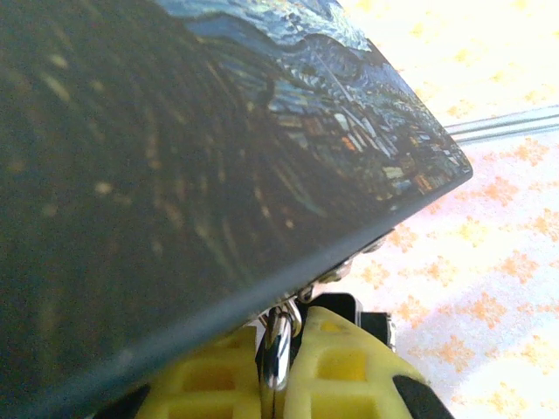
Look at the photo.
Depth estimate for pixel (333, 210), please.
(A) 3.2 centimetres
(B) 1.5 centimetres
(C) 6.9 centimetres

C

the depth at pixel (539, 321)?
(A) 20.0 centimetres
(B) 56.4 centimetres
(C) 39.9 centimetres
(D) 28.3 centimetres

B

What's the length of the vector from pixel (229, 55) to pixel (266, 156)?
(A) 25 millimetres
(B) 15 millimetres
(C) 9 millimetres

A

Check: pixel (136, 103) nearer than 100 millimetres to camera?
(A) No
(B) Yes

B

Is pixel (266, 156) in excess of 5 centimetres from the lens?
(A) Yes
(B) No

A

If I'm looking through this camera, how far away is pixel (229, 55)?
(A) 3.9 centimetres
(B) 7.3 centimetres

B

